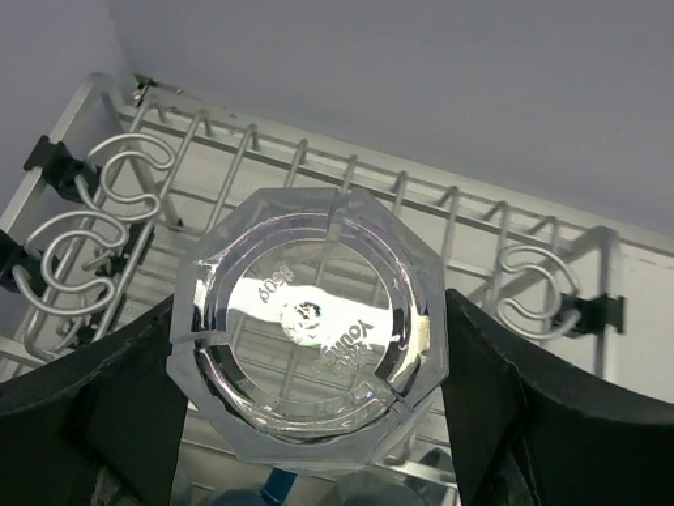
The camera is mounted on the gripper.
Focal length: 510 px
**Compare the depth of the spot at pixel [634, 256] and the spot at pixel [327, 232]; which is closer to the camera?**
the spot at pixel [327, 232]

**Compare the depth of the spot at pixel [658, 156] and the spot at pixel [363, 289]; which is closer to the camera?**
the spot at pixel [363, 289]

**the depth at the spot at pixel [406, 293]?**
about 12.0 centimeters

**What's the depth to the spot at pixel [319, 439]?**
about 10.8 centimeters

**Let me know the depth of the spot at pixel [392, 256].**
about 12.3 centimeters

